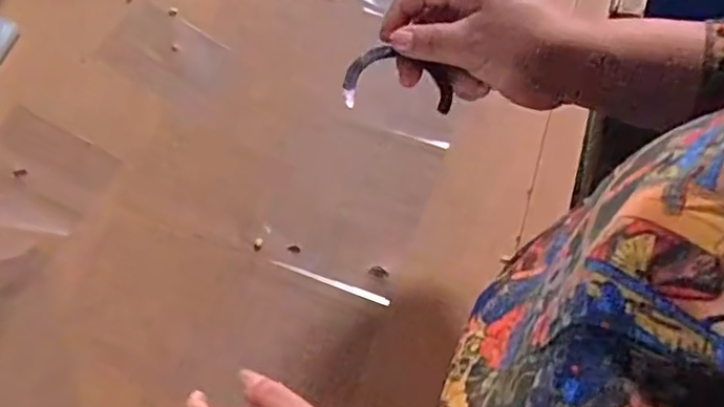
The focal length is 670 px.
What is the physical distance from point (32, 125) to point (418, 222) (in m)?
0.321

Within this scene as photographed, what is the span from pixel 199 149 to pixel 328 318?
0.542 ft

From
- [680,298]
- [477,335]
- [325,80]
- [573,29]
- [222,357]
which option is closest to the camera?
[680,298]

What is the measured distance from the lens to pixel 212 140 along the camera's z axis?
1.701ft

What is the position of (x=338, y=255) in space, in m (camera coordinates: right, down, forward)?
(-0.017, 0.038, 0.487)

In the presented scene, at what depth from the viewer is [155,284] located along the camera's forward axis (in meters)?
0.487

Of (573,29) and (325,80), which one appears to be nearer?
(573,29)

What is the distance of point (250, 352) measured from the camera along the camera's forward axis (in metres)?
0.463

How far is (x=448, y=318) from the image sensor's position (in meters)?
0.466

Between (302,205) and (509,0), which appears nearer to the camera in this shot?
(509,0)

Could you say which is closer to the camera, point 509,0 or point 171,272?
point 509,0

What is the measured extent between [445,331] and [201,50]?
29.6 cm

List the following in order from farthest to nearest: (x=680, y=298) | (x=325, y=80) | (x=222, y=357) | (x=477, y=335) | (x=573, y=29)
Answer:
(x=325, y=80) > (x=222, y=357) > (x=573, y=29) > (x=477, y=335) > (x=680, y=298)

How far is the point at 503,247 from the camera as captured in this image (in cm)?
48.3

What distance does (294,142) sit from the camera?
0.515 m

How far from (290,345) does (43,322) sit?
183 millimetres

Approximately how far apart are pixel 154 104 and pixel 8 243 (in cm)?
15.1

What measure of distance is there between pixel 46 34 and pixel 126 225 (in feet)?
0.628

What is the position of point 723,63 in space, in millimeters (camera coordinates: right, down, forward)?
(186, -72, 345)

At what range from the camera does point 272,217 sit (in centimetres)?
49.8

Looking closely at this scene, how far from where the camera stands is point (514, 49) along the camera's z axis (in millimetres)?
364

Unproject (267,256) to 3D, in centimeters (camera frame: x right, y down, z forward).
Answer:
(-6.9, 3.9, 48.9)

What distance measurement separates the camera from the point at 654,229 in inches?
7.88
